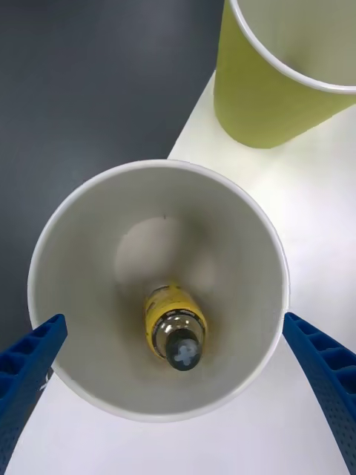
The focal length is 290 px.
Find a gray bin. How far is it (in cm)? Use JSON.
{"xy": [74, 223], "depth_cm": 26.5}
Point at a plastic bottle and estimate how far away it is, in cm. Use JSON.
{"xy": [177, 338], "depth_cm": 26.0}
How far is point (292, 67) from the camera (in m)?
0.435
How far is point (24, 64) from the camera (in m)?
0.460
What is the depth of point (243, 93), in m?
0.318
